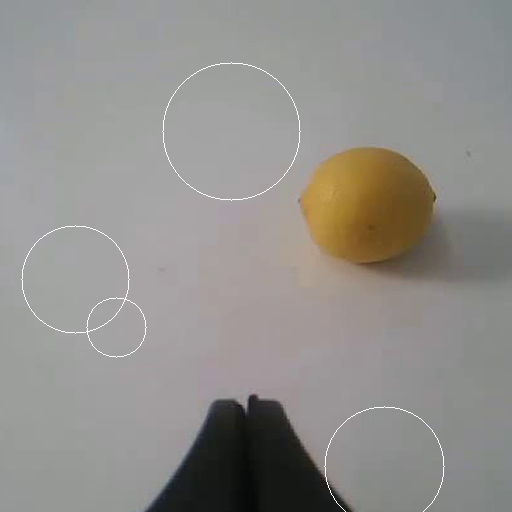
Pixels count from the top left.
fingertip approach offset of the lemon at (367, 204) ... 17.4 centimetres
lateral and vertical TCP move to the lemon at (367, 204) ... 5.7 centimetres right, 0.4 centimetres up
